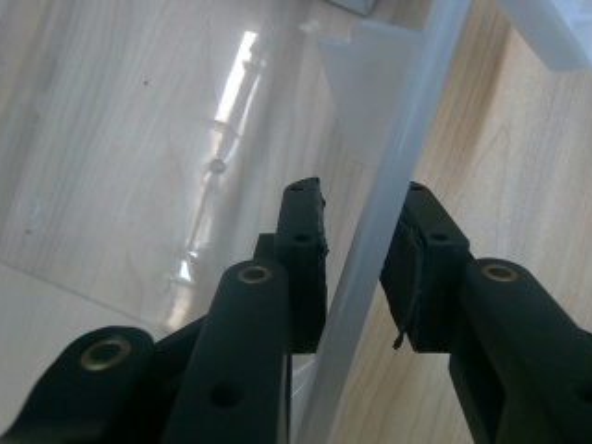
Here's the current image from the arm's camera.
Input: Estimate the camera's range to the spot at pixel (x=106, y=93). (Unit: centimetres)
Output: about 18.6 centimetres
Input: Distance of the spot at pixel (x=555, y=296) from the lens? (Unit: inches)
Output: about 5.7 inches
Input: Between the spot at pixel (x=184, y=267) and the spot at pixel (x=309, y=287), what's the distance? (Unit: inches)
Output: about 4.1 inches
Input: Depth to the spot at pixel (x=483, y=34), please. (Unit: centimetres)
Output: about 15.5 centimetres
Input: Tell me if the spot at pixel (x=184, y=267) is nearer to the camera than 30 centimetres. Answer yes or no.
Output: yes
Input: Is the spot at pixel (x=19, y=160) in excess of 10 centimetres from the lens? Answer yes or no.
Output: yes
